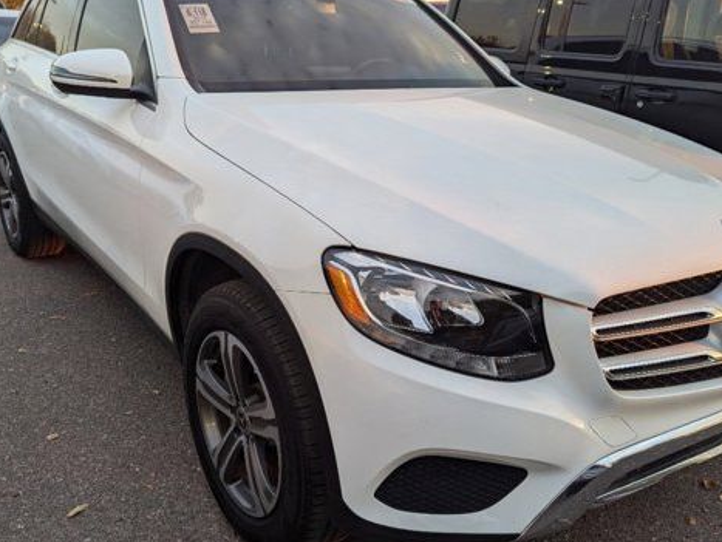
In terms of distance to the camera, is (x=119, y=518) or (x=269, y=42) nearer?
(x=119, y=518)

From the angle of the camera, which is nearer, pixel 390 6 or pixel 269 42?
pixel 269 42

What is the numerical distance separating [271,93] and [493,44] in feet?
12.1

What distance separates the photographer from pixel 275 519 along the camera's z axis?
1977 mm

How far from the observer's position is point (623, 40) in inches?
187

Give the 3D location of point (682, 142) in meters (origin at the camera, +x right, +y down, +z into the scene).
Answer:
(1.20, -0.48, 2.71)

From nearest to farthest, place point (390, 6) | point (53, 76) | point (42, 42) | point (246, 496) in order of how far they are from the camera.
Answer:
point (246, 496)
point (53, 76)
point (390, 6)
point (42, 42)

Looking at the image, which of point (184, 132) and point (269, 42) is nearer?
point (184, 132)

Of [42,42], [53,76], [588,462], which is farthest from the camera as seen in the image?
[42,42]

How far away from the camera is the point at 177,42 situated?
2573mm

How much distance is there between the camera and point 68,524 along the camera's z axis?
7.49 feet

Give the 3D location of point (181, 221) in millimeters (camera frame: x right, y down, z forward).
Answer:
(-551, -152, 2232)

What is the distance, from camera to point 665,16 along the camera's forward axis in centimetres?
455

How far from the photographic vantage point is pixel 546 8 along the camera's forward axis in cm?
528

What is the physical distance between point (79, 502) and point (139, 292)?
766 millimetres

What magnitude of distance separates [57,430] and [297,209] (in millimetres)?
1593

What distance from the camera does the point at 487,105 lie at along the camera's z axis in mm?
2738

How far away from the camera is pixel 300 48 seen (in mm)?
2830

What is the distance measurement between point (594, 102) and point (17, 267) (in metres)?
3.89

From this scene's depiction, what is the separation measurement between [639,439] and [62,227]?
9.76ft

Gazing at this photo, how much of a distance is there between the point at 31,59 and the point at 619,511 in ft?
12.3

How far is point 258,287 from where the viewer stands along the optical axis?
73.6 inches

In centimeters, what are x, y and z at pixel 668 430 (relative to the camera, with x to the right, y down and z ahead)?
(73, 38, 172)
